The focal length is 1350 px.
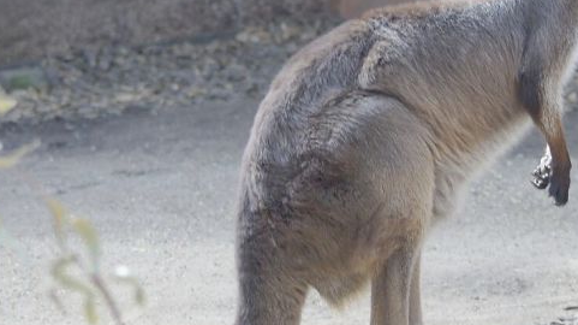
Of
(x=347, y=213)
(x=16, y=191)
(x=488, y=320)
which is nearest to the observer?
(x=347, y=213)

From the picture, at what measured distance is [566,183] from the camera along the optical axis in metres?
5.17

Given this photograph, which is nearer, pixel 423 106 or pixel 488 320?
pixel 423 106

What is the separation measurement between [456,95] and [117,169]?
480cm

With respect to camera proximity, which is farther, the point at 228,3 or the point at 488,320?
the point at 228,3

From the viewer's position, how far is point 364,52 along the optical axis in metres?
4.96

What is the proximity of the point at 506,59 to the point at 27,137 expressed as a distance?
5.91 metres

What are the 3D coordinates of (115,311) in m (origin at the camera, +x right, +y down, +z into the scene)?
(-0.24, 0.21, 1.90)

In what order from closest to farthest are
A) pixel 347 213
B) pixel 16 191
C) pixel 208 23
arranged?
pixel 347 213 → pixel 16 191 → pixel 208 23

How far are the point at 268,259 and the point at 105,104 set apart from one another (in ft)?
22.0

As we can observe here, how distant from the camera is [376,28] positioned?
508 centimetres

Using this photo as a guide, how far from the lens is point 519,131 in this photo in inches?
207

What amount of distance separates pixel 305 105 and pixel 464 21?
2.68 feet

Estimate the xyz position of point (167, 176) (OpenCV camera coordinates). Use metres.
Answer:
(-0.83, 0.09, 9.22)

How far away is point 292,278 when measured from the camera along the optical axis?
15.4 feet

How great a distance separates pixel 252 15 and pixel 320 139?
8.86 metres

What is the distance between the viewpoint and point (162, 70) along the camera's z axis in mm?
12064

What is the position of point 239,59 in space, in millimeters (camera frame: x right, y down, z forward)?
(-445, -930, 12184)

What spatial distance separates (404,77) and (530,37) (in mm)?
606

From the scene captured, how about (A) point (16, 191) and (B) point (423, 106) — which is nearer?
(B) point (423, 106)

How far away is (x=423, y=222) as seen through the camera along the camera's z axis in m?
4.73

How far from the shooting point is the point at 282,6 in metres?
13.5

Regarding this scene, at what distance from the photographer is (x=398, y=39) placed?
16.4ft
